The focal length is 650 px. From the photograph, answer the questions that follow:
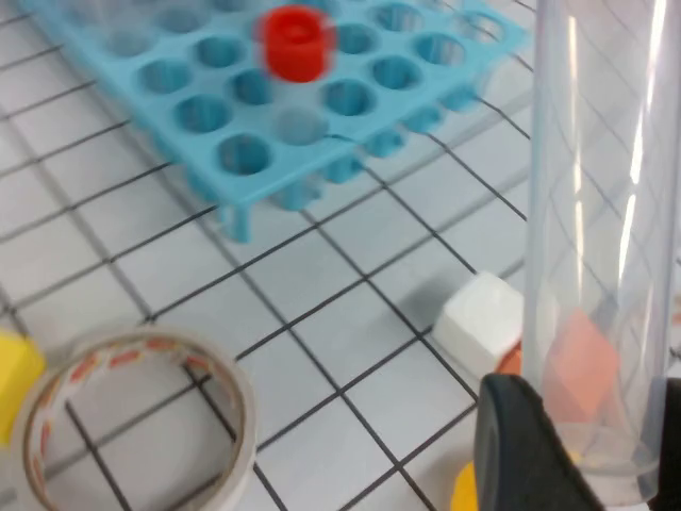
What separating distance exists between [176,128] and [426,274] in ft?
0.48

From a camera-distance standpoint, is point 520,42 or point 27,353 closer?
point 27,353

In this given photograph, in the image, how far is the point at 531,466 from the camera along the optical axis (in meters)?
0.08

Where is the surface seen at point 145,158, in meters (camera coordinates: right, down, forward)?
(-0.112, -0.059, 0.368)

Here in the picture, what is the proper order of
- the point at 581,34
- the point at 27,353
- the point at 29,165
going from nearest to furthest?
the point at 581,34, the point at 27,353, the point at 29,165

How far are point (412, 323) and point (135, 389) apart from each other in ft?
0.43

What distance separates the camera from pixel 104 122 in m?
0.38

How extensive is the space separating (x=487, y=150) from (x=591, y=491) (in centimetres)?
34.3

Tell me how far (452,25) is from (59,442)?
309 mm

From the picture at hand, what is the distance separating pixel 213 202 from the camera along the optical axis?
353 mm

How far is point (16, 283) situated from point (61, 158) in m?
0.09

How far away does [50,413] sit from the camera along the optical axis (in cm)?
26.6

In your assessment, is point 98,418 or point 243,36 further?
point 243,36

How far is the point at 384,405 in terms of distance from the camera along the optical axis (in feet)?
0.95

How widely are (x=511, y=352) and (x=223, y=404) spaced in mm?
126

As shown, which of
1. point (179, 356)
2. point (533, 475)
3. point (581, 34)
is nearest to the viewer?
point (533, 475)

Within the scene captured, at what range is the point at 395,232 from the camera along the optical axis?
35.4 cm

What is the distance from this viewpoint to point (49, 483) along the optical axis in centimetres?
25.4

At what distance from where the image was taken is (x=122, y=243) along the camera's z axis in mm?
330

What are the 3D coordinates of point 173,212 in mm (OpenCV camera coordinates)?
(-90, -27, 346)

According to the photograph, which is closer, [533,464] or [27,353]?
[533,464]

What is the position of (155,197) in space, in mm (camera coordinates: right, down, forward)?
(-101, -35, 351)

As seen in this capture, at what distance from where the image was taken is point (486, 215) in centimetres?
36.9
